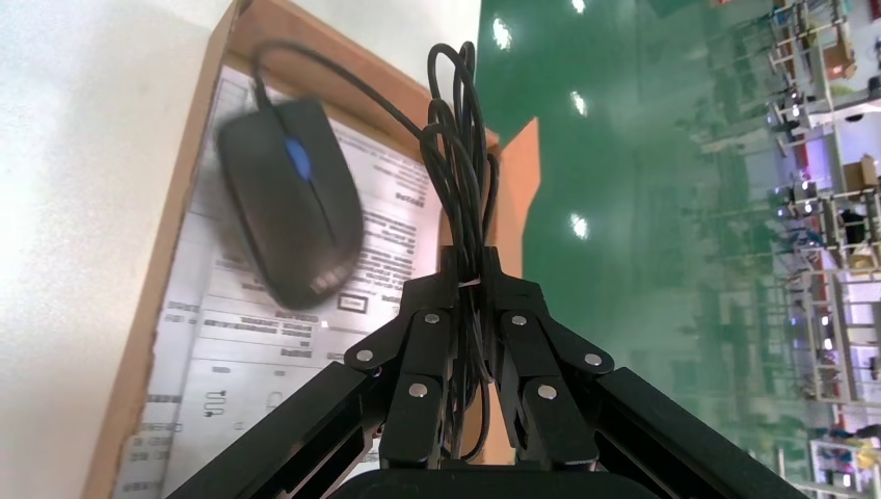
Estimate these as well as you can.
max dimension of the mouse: 4.2 in
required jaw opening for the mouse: 2.7 in
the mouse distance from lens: 9.4 in
